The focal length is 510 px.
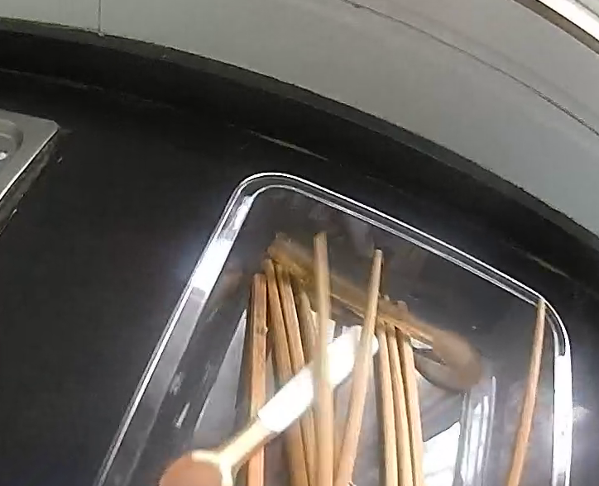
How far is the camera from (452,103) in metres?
0.328

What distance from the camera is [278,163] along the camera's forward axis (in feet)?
1.146

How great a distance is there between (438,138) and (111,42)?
239mm

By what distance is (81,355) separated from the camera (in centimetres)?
22.4

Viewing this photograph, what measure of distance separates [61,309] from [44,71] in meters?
0.217

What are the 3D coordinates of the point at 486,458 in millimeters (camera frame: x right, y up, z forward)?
(110, -115, 257)

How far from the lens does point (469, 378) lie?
28.5cm

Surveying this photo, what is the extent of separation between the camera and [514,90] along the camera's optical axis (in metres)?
0.307

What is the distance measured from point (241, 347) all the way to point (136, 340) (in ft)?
0.173

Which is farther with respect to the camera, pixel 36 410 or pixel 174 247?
pixel 174 247

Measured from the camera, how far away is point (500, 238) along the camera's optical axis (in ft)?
1.233

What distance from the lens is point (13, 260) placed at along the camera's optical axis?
0.245 metres

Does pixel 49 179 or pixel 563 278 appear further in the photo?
pixel 563 278

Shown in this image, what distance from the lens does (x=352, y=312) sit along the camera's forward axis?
281mm

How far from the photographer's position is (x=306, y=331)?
0.259m

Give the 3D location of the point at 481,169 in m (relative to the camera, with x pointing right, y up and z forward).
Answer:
(0.133, 0.058, 0.354)

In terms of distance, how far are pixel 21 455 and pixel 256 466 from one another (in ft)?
0.347

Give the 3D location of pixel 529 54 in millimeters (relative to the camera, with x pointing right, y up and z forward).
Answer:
(147, 126, 286)

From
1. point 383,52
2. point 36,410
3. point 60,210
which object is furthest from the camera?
point 383,52

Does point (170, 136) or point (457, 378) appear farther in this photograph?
point (170, 136)

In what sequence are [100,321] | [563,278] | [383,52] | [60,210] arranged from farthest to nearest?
1. [563,278]
2. [383,52]
3. [60,210]
4. [100,321]

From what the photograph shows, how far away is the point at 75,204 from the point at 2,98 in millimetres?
131

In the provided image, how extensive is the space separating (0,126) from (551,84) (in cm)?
36.0
